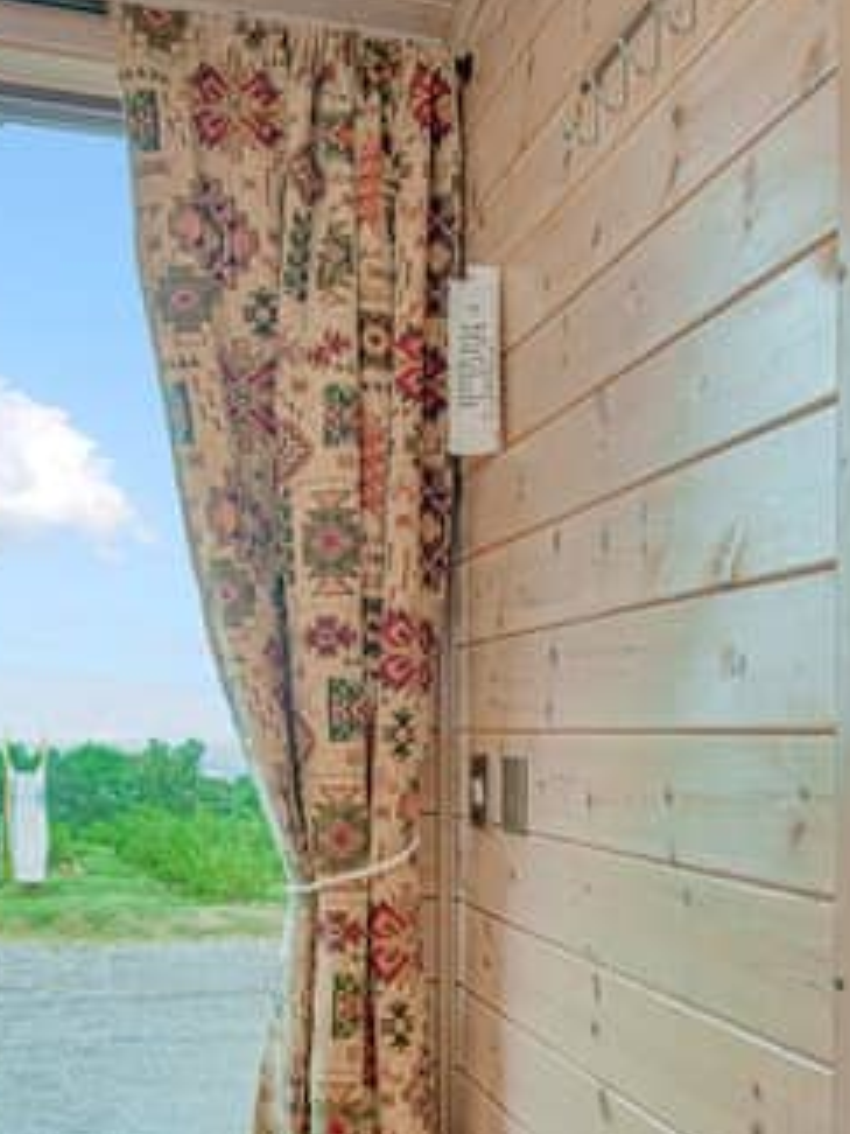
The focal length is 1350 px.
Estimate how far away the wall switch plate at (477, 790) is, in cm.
199.6
